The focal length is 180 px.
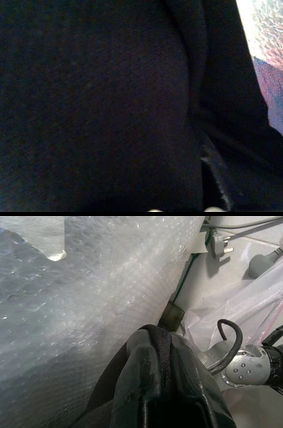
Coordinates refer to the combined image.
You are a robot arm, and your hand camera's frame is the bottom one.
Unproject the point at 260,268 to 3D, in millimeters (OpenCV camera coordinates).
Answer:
(257, -116, 389)

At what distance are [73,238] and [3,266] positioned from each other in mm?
45

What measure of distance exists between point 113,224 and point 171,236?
0.326ft

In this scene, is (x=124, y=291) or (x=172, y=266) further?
(x=172, y=266)

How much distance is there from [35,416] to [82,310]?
0.115 m

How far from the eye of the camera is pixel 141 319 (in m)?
0.271

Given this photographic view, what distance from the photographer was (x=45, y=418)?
190 mm

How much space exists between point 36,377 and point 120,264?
121 millimetres

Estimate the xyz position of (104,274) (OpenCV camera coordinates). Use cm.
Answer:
(-3.3, -4.1, 15.8)

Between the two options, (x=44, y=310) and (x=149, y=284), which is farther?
(x=149, y=284)

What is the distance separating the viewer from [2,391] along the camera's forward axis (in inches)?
5.04

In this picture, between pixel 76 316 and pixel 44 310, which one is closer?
pixel 44 310

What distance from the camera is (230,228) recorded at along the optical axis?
0.409 m

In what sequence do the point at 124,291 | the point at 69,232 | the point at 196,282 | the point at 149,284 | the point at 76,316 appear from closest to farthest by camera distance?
the point at 69,232 → the point at 76,316 → the point at 124,291 → the point at 149,284 → the point at 196,282

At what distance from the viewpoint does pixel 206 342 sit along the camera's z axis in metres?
0.445

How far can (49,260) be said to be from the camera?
0.110 meters

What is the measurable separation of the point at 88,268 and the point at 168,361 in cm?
10.1

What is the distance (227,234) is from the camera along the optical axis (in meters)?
0.423

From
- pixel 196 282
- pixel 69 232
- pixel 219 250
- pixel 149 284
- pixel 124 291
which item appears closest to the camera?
pixel 69 232

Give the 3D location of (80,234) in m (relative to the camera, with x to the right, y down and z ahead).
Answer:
(-0.042, -0.059, 0.120)

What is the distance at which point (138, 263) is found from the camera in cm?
19.0

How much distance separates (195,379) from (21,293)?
0.348ft

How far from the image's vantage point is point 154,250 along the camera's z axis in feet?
0.667
